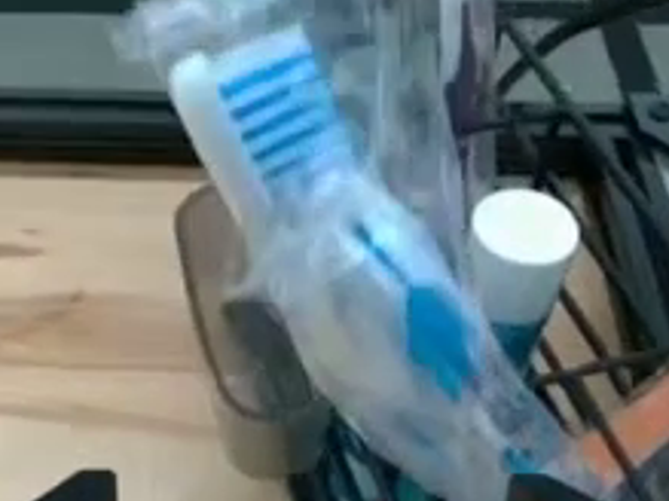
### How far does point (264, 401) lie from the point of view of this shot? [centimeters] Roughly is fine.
22 centimeters.

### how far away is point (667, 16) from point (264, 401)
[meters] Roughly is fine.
1.94 meters.

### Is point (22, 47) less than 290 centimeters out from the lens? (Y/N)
Y.

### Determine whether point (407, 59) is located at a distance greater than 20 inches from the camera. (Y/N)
N.

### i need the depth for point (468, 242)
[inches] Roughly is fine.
8 inches.

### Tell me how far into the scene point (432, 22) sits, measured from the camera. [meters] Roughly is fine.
0.20 meters.

